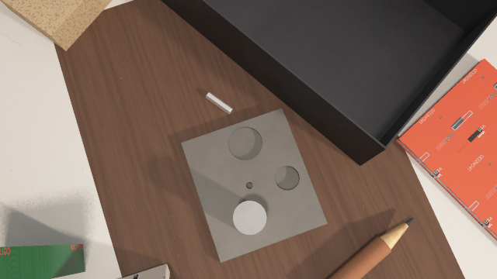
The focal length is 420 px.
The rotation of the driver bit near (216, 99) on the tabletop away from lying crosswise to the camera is 37°.
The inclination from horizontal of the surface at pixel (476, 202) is 0°.
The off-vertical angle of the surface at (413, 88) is 90°.
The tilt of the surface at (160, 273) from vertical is 27°.
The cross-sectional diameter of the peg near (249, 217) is 3 cm.
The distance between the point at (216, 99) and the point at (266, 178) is 10 cm.
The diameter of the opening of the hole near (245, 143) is 4 cm.
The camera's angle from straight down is 13°.
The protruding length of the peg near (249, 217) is 4 cm.
